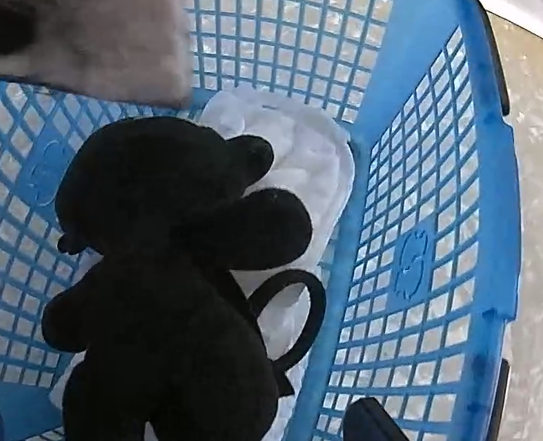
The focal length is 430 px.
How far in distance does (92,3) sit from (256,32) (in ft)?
0.46

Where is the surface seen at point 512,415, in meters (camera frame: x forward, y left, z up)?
(0.203, -0.151, -0.104)

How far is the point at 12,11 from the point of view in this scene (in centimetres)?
10.5

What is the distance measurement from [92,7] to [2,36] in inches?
1.24

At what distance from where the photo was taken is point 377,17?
21.1 centimetres

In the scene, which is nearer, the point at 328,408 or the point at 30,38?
the point at 30,38

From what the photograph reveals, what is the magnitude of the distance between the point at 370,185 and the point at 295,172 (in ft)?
0.15

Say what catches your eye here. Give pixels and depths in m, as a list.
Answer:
- white cloth (310,158): 0.249 m

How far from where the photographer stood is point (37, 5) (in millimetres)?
110

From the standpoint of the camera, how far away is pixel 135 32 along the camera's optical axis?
0.387 ft

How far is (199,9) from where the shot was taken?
22.6 cm

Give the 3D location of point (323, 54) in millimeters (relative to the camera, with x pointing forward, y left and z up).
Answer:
(241, -35, 100)

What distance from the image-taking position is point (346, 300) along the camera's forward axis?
226 millimetres

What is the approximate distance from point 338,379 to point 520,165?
0.21 m

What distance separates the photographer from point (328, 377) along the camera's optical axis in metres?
0.21

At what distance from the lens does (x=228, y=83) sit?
0.874 feet

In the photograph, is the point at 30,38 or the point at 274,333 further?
the point at 274,333

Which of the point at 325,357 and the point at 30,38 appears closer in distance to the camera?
the point at 30,38
